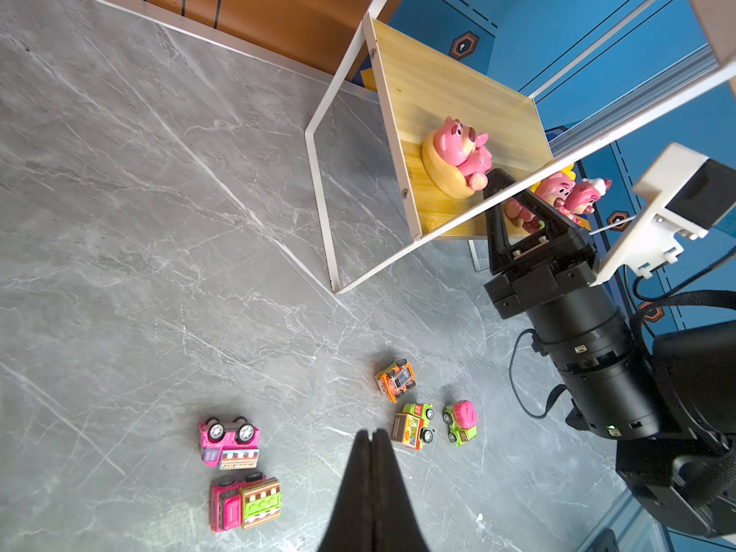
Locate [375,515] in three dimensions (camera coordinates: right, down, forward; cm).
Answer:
(0.1, 4.6, 6.4)

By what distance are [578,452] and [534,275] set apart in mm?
541

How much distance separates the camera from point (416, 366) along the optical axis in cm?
40.9

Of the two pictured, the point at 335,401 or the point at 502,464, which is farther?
the point at 502,464

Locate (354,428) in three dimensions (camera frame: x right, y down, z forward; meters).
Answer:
(-0.015, 0.156, 0.343)

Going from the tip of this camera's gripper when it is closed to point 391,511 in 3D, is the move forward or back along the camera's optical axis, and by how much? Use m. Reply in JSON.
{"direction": "back", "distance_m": 0.031}

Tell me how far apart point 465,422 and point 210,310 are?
0.320 meters

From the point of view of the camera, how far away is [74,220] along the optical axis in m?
0.256

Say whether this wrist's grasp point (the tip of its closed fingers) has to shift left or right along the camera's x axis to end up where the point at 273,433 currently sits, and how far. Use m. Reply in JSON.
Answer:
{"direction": "left", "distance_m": 0.090}

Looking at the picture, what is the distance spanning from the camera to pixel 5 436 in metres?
0.209

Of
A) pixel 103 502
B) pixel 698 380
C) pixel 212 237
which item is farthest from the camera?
pixel 212 237

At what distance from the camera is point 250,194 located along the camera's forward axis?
34.3cm

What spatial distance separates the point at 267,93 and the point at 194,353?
11.87 inches

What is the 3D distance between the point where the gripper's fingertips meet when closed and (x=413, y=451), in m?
0.322

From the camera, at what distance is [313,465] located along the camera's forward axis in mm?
310

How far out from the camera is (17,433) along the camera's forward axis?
0.697 ft

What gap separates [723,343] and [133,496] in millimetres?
397

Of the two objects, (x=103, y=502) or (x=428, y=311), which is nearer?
(x=103, y=502)

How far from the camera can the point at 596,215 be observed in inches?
29.22

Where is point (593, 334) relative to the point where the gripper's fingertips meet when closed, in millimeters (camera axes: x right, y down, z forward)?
(157, -11, 119)

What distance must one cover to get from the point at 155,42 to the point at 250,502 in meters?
0.427

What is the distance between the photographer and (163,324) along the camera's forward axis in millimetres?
271

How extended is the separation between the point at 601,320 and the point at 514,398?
1.097 feet

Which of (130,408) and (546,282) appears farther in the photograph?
(130,408)

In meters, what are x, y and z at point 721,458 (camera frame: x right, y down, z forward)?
(0.218, 0.105, 0.190)

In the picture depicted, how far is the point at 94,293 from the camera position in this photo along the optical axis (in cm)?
25.2

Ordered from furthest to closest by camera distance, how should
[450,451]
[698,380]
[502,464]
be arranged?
[502,464] → [450,451] → [698,380]
